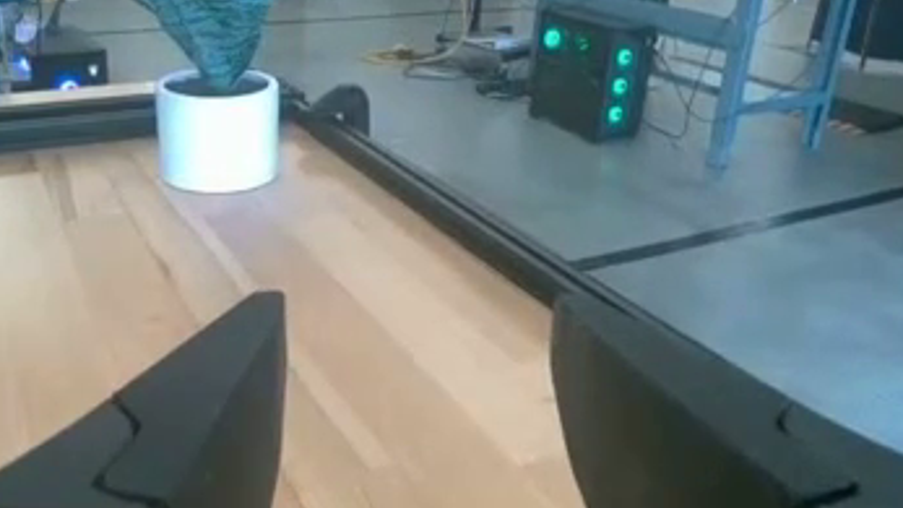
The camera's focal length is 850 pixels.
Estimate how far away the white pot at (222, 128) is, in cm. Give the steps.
True span ~ 9.1 cm
Opposite edges: (157, 131), (277, 131)
Span in the image = 277 - 157 = 120 px
Depth = focal length * true span / span in the image = 850 * 9.1 / 120 = 64.5 cm
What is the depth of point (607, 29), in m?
3.429
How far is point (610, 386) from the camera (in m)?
0.087
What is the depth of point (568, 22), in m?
3.580
